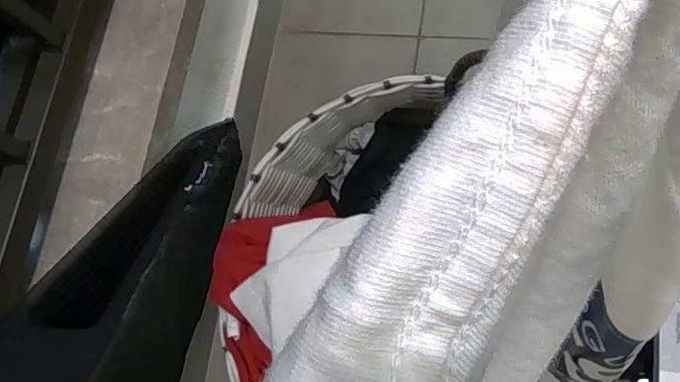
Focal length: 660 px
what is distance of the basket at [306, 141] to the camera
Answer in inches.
around 25.4 in
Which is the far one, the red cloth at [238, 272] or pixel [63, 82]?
pixel [63, 82]
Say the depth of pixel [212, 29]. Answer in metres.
around 0.911 m
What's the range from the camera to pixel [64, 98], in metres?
around 0.738 m
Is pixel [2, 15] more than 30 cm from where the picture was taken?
yes
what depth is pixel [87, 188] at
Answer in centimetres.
around 74.4 cm
